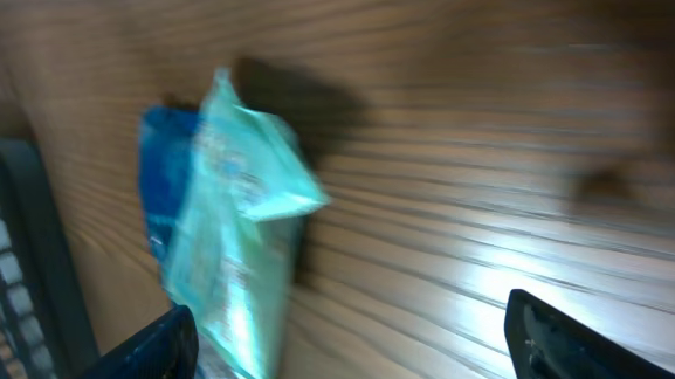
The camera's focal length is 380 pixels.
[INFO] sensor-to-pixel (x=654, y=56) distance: 9.2 cm
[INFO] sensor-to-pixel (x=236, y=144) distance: 14.7 cm
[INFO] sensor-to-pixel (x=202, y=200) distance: 16.6 cm
